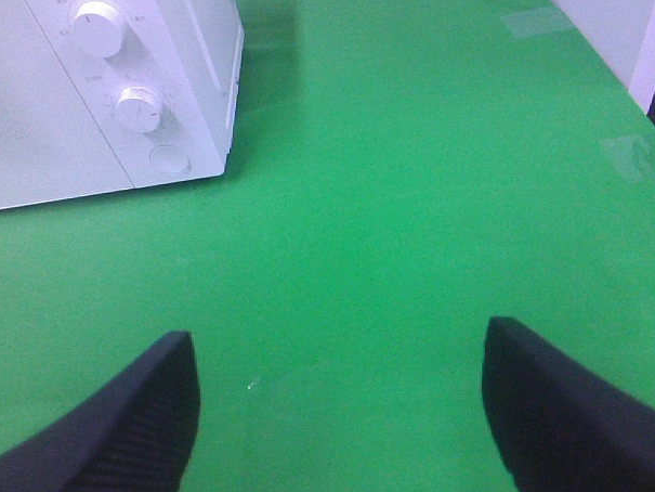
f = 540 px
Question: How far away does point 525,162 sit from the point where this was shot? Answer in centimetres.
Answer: It's about 50.1 cm away.

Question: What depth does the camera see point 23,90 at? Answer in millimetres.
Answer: Looks like 438 mm.

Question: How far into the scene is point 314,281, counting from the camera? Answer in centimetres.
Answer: Roughly 44.0 cm.

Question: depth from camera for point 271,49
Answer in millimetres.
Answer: It's 671 mm away.

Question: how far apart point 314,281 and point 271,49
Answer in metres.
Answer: Estimated: 0.364 m.

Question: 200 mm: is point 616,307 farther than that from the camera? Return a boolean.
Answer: true

